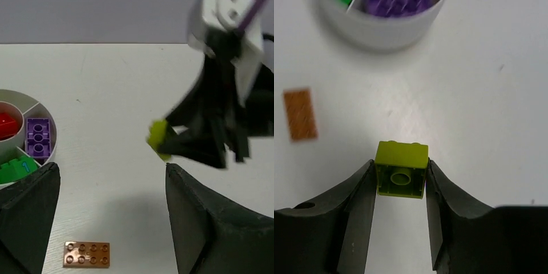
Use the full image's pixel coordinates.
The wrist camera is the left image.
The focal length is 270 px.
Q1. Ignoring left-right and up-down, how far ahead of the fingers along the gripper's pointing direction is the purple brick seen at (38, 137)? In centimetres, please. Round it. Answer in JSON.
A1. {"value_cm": 16}

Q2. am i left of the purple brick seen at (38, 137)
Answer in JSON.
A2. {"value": false}

